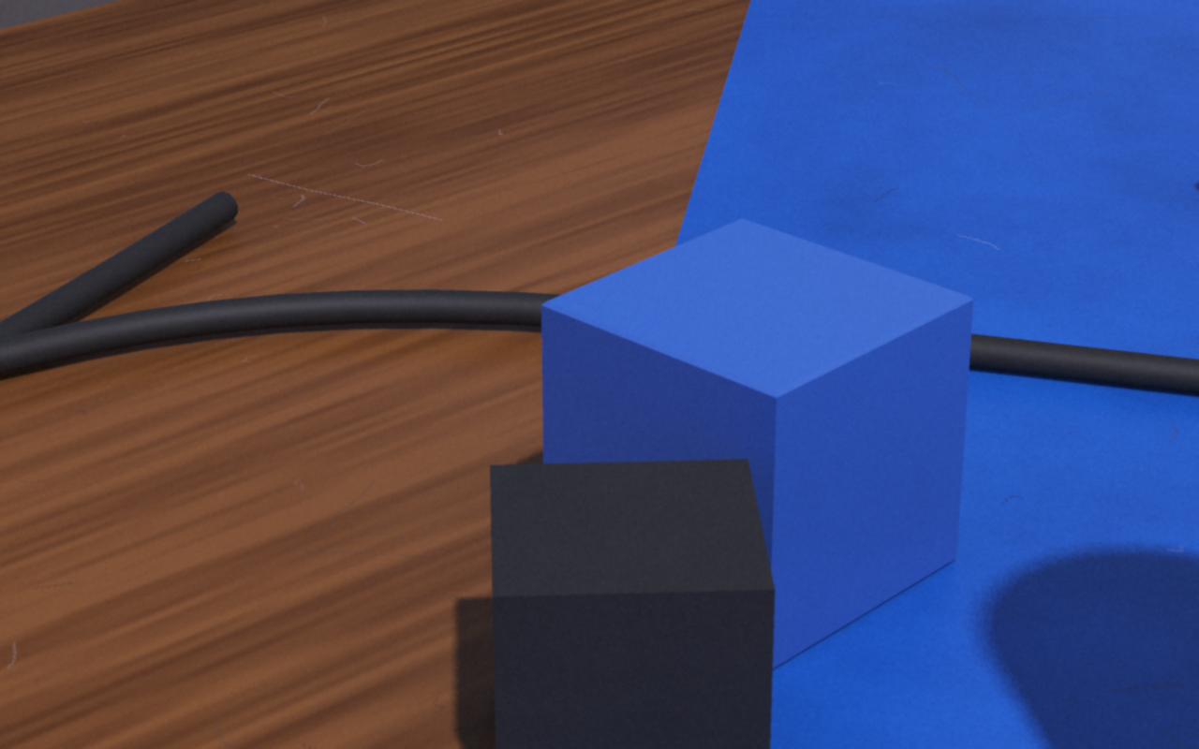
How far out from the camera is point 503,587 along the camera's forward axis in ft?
1.174

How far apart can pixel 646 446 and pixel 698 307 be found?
23 millimetres

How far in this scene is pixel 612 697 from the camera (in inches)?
14.31

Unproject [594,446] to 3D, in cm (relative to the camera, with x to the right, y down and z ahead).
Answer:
(-0.1, 1.1, 42.0)

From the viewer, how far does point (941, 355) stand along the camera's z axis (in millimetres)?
418

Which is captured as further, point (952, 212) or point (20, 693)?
point (952, 212)

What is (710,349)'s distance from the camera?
1.318 feet

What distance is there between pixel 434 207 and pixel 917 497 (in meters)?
0.191

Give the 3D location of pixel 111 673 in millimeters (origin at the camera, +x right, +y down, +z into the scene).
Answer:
(-76, 47, 412)

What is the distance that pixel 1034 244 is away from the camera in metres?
0.562

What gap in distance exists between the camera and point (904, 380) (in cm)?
41.2

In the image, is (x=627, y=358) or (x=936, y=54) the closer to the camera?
(x=627, y=358)

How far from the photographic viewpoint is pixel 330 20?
70.5 centimetres

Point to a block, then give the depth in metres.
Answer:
[783,398], 0.390 metres

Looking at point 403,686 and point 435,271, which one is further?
point 435,271

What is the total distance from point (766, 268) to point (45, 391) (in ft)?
0.500

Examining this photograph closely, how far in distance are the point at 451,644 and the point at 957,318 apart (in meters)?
0.095

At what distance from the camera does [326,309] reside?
52.2 centimetres
